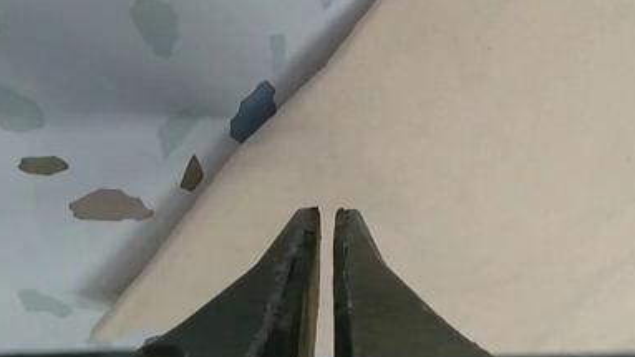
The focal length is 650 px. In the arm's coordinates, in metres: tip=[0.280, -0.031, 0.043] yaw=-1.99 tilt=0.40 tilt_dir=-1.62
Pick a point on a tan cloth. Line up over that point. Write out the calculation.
Tan cloth: pixel (533, 135)
Going straight down, the gripper lands at: (288, 126)
Offset right in the picture: about 0.083 m
Offset up in the picture: about -0.031 m
Picture right, in the arm's axes = (cos(yaw), sin(yaw)) = (cos(-1.99), sin(-1.99)) = (-0.407, -0.913)
Picture up, in the arm's axes = (-sin(yaw), cos(yaw)) = (0.913, -0.407)
Move = offset right * picture right + offset up * picture up = 0.083 * (-0.407, -0.913) + (-0.031) * (0.913, -0.407) = (-0.062, -0.063) m
Target = tip + move = (0.280, -0.031) + (-0.062, -0.063) = (0.218, -0.094) m
Distance to move = sqrt((-0.062)^2 + (-0.063)^2) = 0.088 m
Lined up already (within 0.02 m)? 0.088 >= 0.02, so no
